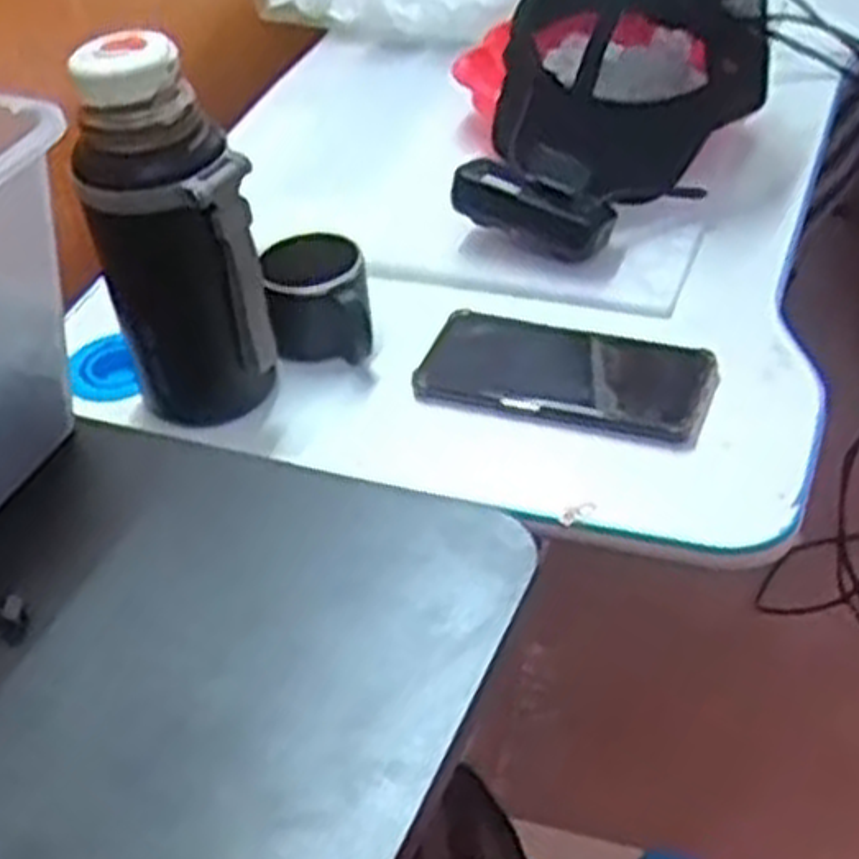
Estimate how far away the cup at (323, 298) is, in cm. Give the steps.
Endpoints: (317, 232), (317, 363)
Physical size ≈ 7.8 cm
Size in the image = 363 - 232 = 131 px
Focal length ≈ 1240 px
Depth = focal length × physical size / size in the image = 1240 × 7.8 / 131 = 73.8 cm
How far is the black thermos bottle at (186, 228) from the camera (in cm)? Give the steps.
Endpoints: (107, 33), (232, 422)
Physical size ≈ 21.4 cm
Size in the image = √((232 - 107)² + (422 - 33)²) = 409 px
Depth = focal length × physical size / size in the image = 1240 × 21.4 / 409 = 64.9 cm
